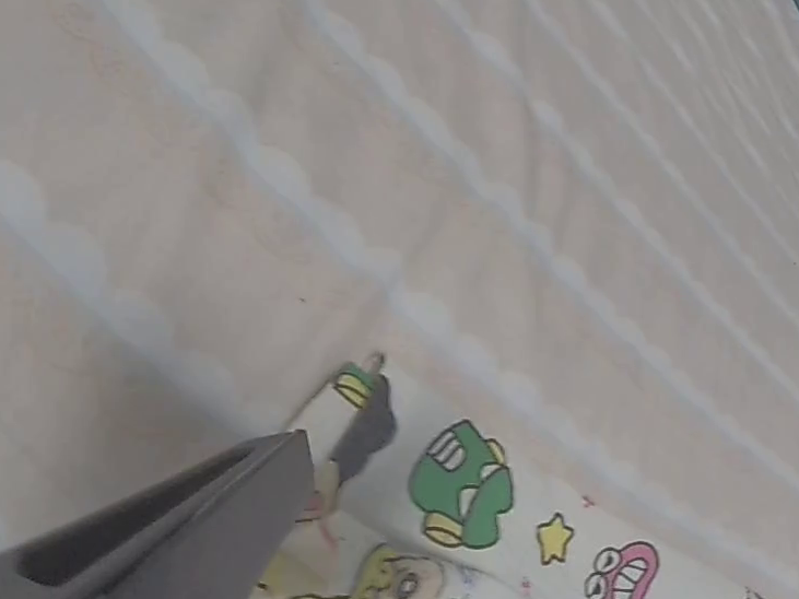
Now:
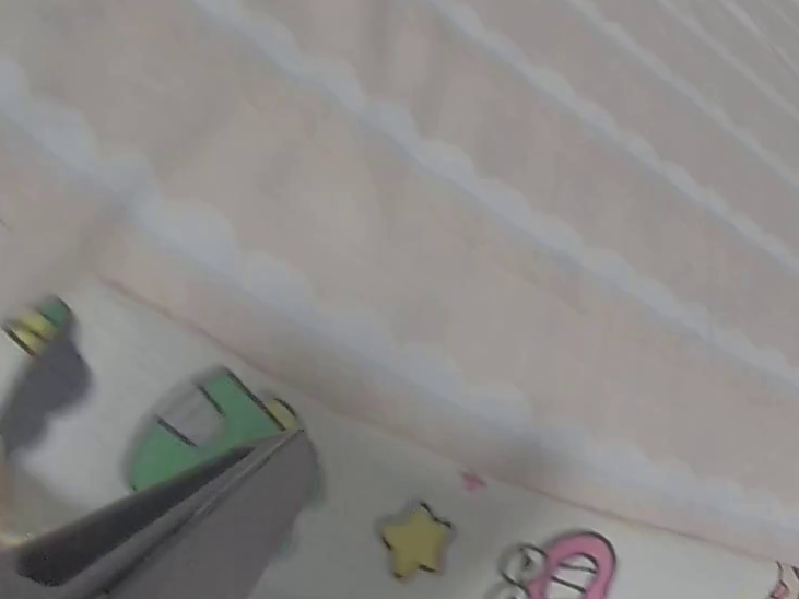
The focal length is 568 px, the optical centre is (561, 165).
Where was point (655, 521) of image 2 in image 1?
[676, 543]
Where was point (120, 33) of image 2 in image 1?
[370, 147]
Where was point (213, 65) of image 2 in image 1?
[434, 183]
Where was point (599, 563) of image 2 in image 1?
[648, 565]
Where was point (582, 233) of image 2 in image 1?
[646, 333]
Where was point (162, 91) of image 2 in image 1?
[403, 202]
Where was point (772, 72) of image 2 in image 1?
[770, 205]
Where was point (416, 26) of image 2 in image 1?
[554, 161]
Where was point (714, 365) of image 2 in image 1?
[715, 438]
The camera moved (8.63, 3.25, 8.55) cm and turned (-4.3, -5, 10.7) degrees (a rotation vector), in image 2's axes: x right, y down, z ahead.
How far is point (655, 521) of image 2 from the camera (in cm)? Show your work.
In image 1: (676, 543)
Lens distortion: too large to triangulate
Depth ≈ 19.7 cm
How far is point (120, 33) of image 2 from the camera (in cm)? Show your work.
In image 1: (370, 147)
Lens distortion: too large to triangulate
Depth ≈ 16.2 cm
